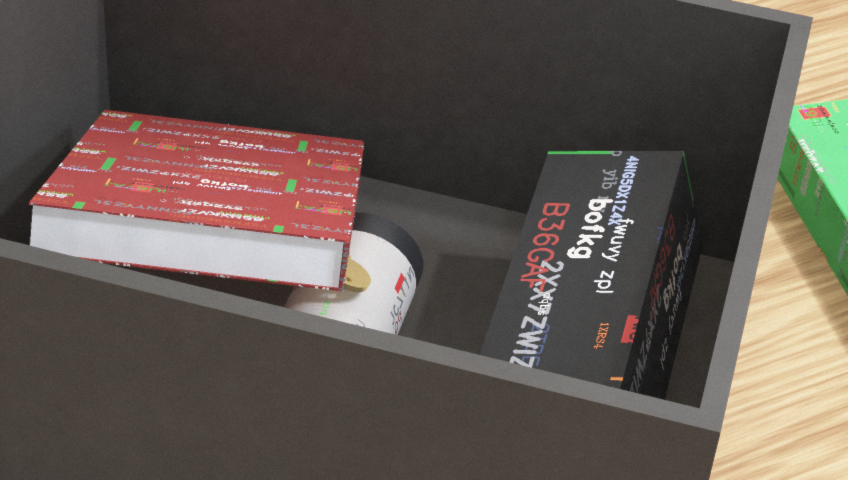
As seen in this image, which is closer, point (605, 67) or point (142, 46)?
point (605, 67)

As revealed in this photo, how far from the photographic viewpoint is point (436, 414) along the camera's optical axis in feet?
2.69

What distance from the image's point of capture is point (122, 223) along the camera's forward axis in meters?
0.88

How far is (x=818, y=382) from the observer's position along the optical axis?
1.04 m

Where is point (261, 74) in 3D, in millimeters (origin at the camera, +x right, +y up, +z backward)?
(-93, 95, -1109)

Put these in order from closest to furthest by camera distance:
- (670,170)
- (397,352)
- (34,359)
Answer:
1. (397,352)
2. (34,359)
3. (670,170)

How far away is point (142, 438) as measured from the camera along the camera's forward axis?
88.4 centimetres

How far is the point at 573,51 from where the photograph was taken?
103.9 cm

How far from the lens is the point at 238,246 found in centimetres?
88.7

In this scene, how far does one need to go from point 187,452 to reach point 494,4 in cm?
30.5

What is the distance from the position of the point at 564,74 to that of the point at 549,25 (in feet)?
0.10

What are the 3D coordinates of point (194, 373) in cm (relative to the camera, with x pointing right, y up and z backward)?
(-10.0, -5.8, -84.5)

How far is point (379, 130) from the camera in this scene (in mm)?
1112

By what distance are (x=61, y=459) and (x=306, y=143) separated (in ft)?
0.80

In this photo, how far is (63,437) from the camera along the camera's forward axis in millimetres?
900

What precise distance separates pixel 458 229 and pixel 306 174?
5.56 inches

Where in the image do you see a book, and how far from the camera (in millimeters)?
(204, 200), 922 millimeters

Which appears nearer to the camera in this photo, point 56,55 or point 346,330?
point 346,330
